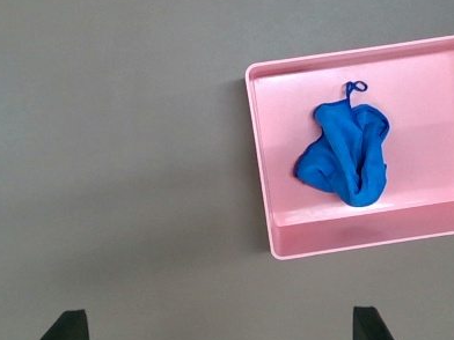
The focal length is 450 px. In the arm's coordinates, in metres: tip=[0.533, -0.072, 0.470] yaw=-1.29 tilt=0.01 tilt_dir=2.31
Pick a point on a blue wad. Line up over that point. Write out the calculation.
Blue wad: at (345, 156)
Where the gripper would land: (243, 155)
Gap right in the picture ≈ 0.131 m
Gap up in the picture ≈ 0.004 m
Picture right, in the arm's axes = (cos(yaw), sin(yaw)) = (cos(-1.29), sin(-1.29)) = (0.277, -0.961)
Picture up, in the arm's axes = (-sin(yaw), cos(yaw)) = (0.961, 0.277)
Move = gap right × picture right + gap up × picture up = 0.131 × (0.277, -0.961) + 0.004 × (0.961, 0.277) = (0.040, -0.125) m
New position = tip + move = (0.533, -0.072) + (0.040, -0.125) = (0.573, -0.197) m
Distance to move = √(0.040² + (-0.125)²) = 0.131 m
Lined up before the move (within 0.02 m)? 0.131 ≥ 0.02, so no
